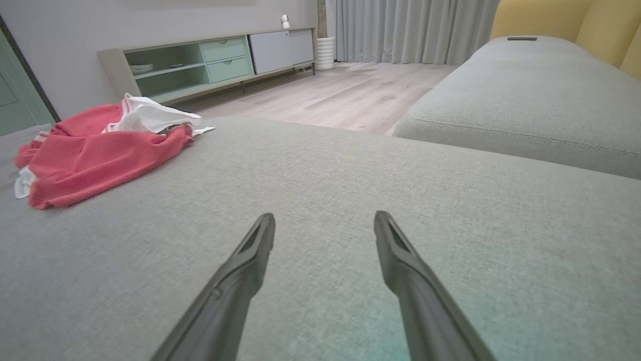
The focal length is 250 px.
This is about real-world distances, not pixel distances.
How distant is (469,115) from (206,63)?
6.791 feet

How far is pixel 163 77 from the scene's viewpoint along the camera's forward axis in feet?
6.04

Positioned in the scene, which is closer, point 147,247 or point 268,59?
point 147,247

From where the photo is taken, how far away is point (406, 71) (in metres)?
2.83

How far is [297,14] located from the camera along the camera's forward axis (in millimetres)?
2995

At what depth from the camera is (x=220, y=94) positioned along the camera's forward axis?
8.133 feet

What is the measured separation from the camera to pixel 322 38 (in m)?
3.04

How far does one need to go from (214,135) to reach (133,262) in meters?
0.26

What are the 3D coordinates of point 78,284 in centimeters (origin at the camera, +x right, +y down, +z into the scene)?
(-17.5, 6.1, 17.1)

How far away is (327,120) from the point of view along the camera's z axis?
5.224ft

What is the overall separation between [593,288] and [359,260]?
0.13 metres

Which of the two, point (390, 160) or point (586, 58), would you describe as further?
point (586, 58)

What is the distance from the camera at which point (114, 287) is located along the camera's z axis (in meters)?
0.16

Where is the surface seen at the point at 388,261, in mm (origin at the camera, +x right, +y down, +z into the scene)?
(24, 22, 87)

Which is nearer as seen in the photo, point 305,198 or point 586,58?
point 305,198

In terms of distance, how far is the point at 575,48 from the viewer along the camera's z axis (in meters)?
1.17

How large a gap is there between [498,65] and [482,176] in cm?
80.4

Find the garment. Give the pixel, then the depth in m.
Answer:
(100, 151), 0.290 m
